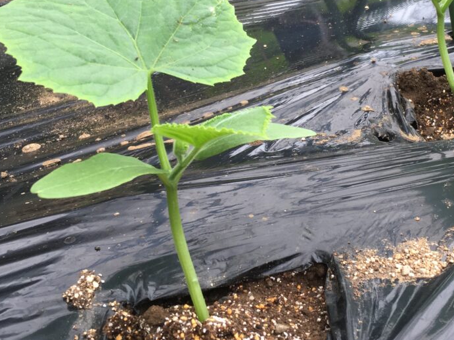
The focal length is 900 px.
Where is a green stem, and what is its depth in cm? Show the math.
Pixel: (184, 254)
Opposite edges: (165, 182), (203, 322)
Size in the image = √((203 - 165)² + (322 - 182)²) = 145 px
Real size ≈ 6.3 cm
Distance from the camera = focal length × real size / size in the image = 900 × 6.3 / 145 = 39.1 cm
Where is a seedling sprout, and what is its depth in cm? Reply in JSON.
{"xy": [125, 64], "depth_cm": 37.8}
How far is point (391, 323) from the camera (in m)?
0.409
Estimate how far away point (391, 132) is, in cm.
54.9
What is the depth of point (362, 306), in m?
0.416
